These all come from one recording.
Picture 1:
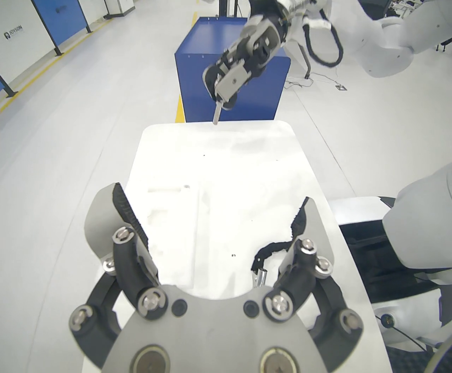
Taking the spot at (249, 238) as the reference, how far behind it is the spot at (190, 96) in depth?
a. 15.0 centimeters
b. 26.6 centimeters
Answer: b
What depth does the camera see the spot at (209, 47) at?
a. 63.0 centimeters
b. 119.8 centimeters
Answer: a
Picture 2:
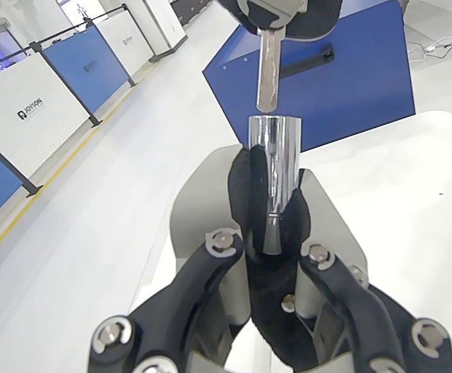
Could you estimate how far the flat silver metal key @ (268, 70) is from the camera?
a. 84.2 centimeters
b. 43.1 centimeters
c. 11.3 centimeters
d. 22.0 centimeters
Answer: c
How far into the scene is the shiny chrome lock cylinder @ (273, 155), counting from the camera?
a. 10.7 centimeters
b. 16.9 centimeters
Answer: a
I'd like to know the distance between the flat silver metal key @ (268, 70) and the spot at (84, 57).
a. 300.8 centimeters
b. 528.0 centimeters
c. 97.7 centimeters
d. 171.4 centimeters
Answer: b
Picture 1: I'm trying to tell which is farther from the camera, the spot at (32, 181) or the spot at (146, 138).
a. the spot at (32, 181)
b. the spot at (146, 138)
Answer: a
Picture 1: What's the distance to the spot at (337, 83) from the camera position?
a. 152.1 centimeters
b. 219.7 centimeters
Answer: b
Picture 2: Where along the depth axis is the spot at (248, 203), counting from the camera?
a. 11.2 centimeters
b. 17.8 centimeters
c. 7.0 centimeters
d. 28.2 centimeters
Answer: a
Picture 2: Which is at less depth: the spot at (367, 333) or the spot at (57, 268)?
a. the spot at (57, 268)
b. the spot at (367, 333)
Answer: b
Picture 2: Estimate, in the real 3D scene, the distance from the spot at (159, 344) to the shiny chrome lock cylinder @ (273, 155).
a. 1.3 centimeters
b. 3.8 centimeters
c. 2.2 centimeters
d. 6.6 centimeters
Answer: d
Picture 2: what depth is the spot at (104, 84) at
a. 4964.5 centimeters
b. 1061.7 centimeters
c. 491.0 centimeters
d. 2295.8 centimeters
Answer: c
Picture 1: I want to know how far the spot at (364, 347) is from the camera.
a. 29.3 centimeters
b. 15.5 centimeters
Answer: a
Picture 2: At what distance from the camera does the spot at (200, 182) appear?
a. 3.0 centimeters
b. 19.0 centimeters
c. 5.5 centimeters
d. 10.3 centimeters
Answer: d
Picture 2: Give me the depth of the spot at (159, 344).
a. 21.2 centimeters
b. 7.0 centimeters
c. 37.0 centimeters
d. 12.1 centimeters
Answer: b
